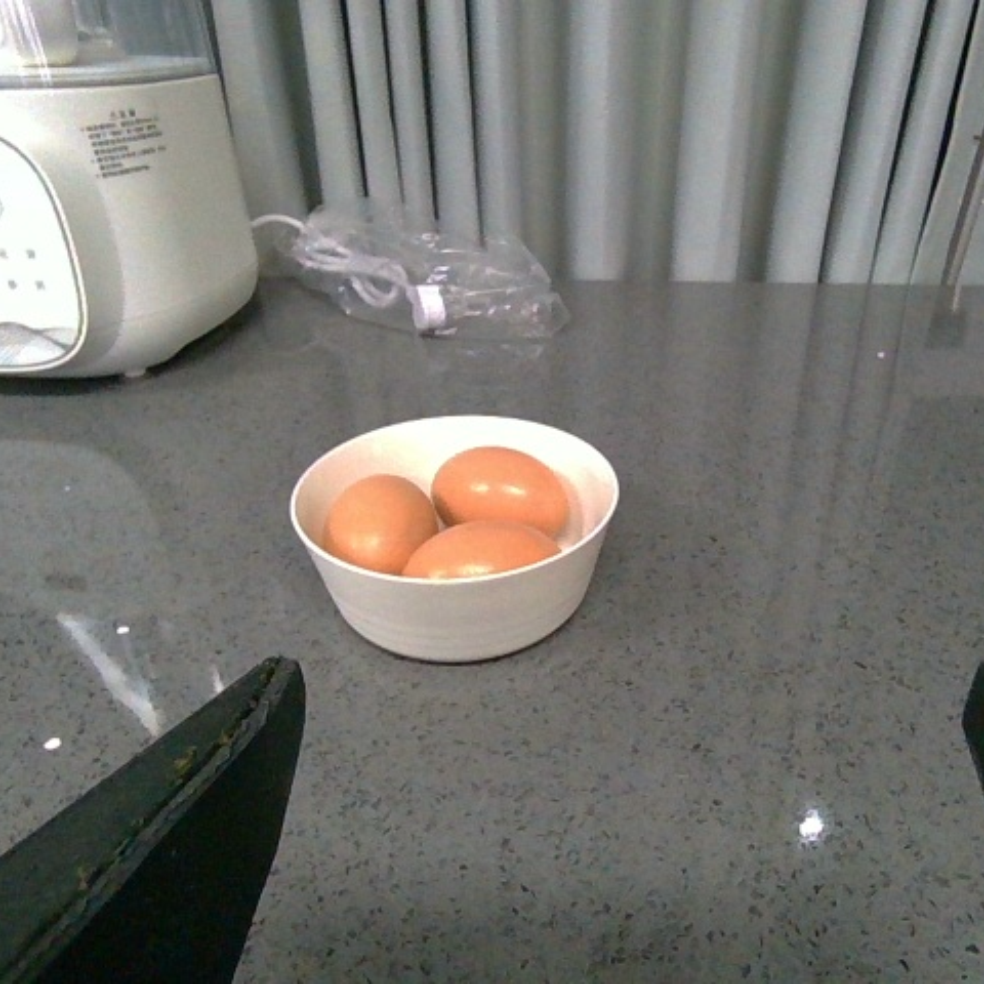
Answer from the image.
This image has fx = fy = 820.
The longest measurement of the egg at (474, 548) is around 1.9 in.
